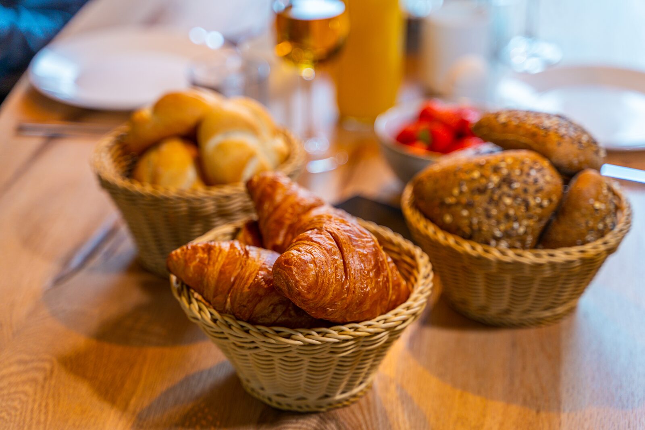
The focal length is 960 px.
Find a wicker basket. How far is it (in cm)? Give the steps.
Position in the image: (311, 350)
Endpoints: (228, 358), (420, 313)
Span in the image = √((420 - 228)² + (358 - 313)²) = 197 px
Actual span ≈ 14.6 cm
Distance = focal length · actual span / span in the image = 960 · 14.6 / 197 = 71.1 cm
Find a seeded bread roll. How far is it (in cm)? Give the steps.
Position in the image: (491, 196)
Endpoints: (415, 195), (559, 198)
Span in the image = √((559 - 415)² + (198 - 195)²) = 144 px
Actual span ≈ 12.1 cm
Distance = focal length · actual span / span in the image = 960 · 12.1 / 144 = 80.7 cm
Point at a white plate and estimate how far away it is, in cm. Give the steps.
Position in the image: (115, 67)
Endpoints: (29, 77), (211, 51)
Span in the image = √((211 - 29)² + (77 - 51)²) = 184 px
Actual span ≈ 24.6 cm
Distance = focal length · actual span / span in the image = 960 · 24.6 / 184 = 128.3 cm
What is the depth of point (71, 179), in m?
1.076
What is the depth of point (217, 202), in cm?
85.7
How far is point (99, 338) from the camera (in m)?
0.828
